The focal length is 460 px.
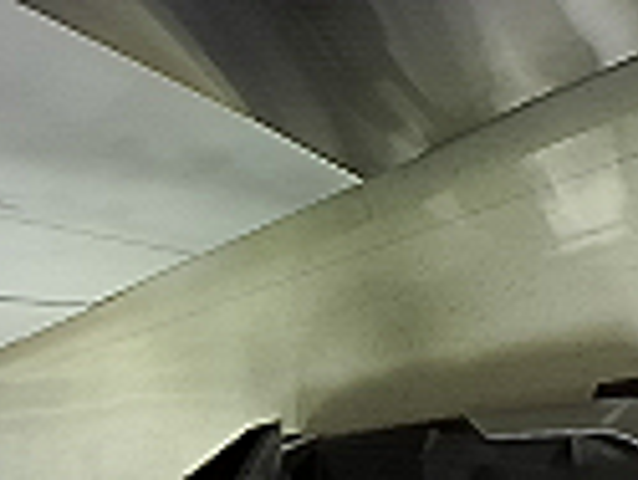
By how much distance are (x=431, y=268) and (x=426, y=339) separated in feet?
0.418

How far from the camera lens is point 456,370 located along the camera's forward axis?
30.03 inches

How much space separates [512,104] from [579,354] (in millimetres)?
386

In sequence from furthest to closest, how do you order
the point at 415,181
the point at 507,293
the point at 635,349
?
the point at 415,181
the point at 507,293
the point at 635,349

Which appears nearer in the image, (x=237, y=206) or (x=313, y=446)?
(x=313, y=446)

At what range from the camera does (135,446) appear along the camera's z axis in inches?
49.89

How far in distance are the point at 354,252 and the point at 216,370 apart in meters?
0.463

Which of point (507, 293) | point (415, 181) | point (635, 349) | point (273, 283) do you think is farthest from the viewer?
point (273, 283)

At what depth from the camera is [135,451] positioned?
1.263m

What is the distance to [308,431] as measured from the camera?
0.927 metres

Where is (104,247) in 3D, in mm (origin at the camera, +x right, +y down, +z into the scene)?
(-436, 16, 984)

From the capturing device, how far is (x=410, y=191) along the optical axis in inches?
34.35

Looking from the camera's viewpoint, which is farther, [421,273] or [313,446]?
[421,273]

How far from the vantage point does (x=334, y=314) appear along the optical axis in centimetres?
93.1

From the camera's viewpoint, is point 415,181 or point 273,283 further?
point 273,283

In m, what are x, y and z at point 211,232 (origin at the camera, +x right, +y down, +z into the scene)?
(-0.220, -0.016, 0.978)

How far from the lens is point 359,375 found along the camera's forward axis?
34.24 inches

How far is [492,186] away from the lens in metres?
0.776

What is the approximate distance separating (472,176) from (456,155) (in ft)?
0.169

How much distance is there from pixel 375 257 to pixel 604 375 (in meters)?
0.430

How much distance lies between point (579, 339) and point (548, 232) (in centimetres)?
17.1

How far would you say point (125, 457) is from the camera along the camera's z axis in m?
1.288

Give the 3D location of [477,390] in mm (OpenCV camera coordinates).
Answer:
(259, 247, 737)
